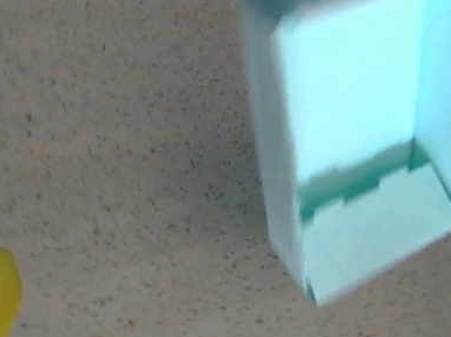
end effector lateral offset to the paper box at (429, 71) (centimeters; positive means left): -9
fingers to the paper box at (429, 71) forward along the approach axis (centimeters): 13
